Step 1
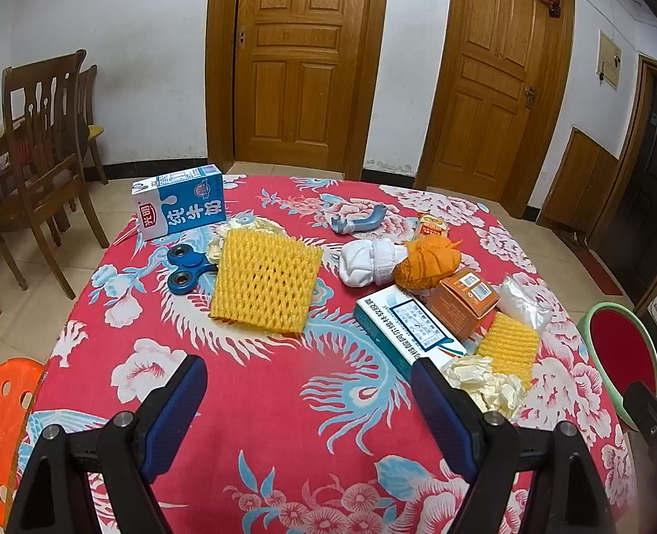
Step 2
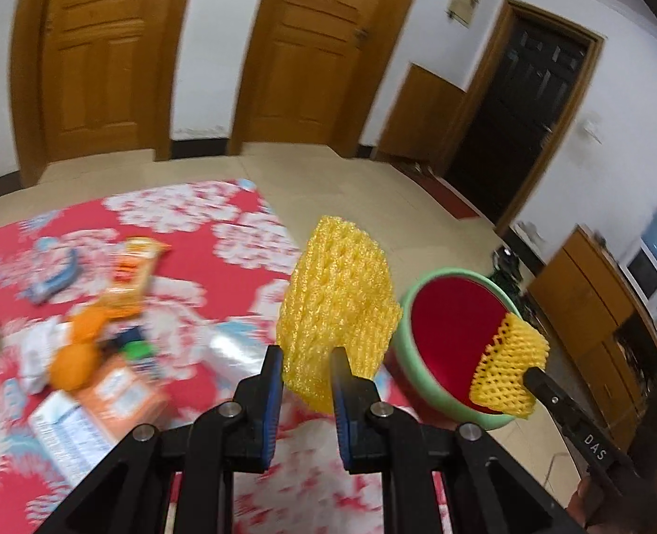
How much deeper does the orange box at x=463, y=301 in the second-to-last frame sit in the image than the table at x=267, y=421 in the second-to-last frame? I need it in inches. 1.5 in.
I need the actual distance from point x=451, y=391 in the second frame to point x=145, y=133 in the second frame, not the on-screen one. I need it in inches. 76.3 in.
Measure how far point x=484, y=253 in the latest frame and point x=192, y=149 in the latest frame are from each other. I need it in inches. 77.3 in.
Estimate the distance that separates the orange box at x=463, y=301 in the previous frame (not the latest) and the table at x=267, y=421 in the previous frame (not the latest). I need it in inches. 6.5 in.
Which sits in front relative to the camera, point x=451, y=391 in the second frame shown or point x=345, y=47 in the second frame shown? Point x=451, y=391 in the second frame shown.
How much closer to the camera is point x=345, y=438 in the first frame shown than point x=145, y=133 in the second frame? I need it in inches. 47.9 in.
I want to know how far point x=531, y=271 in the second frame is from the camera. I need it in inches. 74.2 in.
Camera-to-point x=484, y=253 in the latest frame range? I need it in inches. 69.4 in.
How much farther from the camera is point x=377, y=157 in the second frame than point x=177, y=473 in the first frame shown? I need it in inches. 83.7 in.
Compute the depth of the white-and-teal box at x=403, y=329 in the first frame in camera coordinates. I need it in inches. 8.4 in.
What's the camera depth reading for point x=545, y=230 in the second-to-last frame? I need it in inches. 74.3 in.
